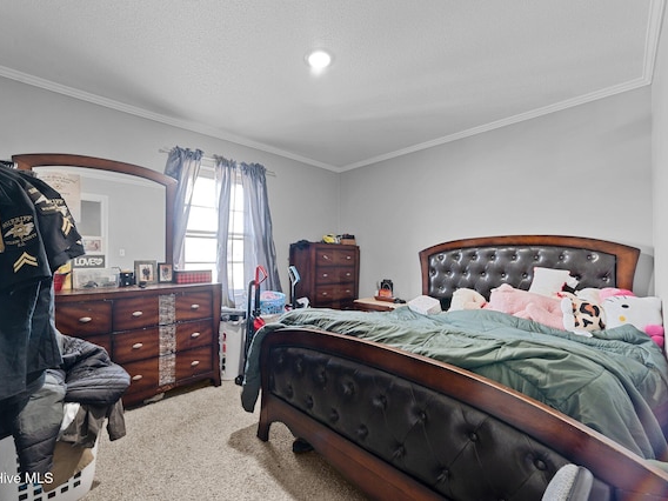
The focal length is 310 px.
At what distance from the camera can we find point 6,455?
1.27 meters

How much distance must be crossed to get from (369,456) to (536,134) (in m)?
3.05

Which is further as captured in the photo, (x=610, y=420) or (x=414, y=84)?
(x=414, y=84)

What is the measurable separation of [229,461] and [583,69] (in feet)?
11.5

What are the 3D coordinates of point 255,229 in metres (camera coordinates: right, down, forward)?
(-0.93, -0.24, 3.60)

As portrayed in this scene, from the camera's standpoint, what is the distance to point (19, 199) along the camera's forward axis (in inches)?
38.9

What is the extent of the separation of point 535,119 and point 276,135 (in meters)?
2.56

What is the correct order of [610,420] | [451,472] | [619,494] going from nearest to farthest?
[619,494], [610,420], [451,472]

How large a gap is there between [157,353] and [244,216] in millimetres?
1705

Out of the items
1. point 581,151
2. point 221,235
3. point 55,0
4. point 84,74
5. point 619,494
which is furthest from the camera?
point 221,235

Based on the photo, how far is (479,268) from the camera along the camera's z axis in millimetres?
3139

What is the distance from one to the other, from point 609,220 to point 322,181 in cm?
314

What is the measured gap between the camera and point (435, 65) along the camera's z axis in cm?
220

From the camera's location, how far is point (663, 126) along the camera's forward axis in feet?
5.86

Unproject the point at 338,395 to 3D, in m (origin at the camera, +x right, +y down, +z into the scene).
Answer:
(0.02, 0.70, 1.48)

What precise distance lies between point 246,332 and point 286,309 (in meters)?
0.66

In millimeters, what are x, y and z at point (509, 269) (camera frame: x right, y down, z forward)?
(1633, 183, 2945)

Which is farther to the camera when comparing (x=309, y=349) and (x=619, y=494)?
(x=309, y=349)

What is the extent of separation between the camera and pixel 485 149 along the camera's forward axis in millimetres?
3235

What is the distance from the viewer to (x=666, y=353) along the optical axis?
1760 mm

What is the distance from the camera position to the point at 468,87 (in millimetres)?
2505

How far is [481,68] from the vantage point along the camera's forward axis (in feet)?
7.39

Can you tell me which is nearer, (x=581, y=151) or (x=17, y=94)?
(x=17, y=94)
